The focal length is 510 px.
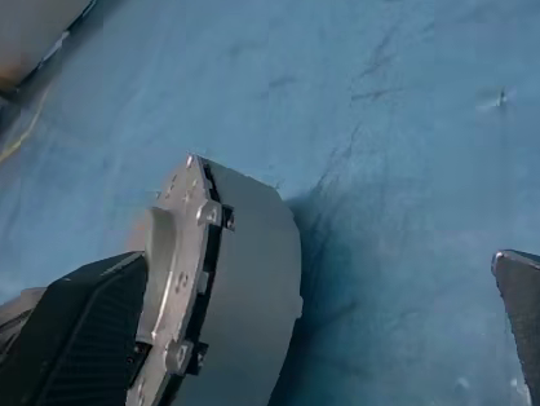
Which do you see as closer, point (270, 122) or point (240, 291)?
point (240, 291)

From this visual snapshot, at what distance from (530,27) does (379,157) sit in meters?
0.06

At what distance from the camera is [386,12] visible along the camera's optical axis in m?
0.20

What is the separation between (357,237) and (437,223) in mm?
28

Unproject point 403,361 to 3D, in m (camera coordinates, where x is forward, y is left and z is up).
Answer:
(0.130, -0.034, -0.041)

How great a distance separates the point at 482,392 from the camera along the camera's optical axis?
0.371 feet

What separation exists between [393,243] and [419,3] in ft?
0.31

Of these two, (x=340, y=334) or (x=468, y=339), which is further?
(x=340, y=334)

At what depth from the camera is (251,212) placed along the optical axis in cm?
15.0

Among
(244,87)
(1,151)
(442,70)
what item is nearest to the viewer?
(442,70)

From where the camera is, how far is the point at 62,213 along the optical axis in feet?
1.38

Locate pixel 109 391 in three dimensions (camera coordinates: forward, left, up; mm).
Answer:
(80, 26, -30)

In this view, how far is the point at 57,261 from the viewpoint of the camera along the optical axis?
15.00 inches

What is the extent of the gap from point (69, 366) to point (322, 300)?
103 millimetres

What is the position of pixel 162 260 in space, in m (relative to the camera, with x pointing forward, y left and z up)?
(0.144, 0.031, -0.016)

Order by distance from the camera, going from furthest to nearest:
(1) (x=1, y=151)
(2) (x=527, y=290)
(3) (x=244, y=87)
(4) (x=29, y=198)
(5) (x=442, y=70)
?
(1) (x=1, y=151) → (4) (x=29, y=198) → (3) (x=244, y=87) → (5) (x=442, y=70) → (2) (x=527, y=290)

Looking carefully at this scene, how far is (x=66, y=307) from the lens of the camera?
0.243ft

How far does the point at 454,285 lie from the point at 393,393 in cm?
3.2

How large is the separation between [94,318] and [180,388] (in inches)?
2.35

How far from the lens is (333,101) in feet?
0.65

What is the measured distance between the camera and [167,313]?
5.28 inches

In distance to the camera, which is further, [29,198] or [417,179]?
[29,198]

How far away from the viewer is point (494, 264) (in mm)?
100
